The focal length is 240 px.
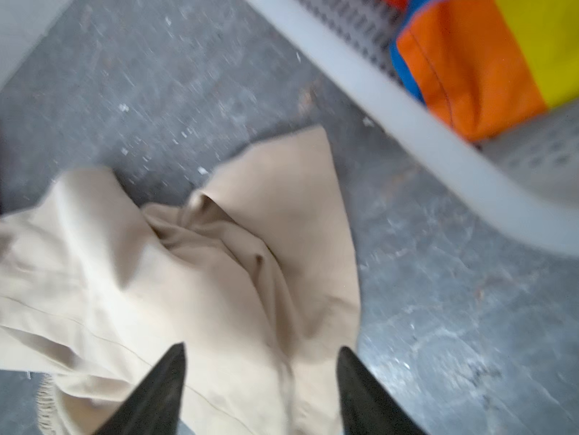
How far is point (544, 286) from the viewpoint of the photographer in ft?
0.543

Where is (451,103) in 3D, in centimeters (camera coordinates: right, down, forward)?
(9.6, -6.4, 15.7)

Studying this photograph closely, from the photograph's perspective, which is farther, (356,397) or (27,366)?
(27,366)

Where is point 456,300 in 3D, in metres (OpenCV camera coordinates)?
(0.111, 0.052, 0.177)

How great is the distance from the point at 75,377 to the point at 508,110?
40.6 cm

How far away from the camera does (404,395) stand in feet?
0.601

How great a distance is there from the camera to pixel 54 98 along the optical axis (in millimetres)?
307

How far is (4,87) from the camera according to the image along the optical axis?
0.345 meters

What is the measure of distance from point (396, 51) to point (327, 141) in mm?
69

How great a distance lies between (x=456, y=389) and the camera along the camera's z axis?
6.92 inches

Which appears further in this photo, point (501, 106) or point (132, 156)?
point (132, 156)

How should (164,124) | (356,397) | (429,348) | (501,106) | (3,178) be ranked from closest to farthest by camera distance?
(356,397) → (501,106) → (429,348) → (164,124) → (3,178)

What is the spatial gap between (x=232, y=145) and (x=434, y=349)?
0.219 metres

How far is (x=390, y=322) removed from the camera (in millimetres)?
187

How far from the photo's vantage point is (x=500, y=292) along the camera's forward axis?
0.171 meters

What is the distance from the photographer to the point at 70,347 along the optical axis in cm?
21.7

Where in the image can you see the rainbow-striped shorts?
(492, 56)

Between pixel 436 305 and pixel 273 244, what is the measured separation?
0.407ft
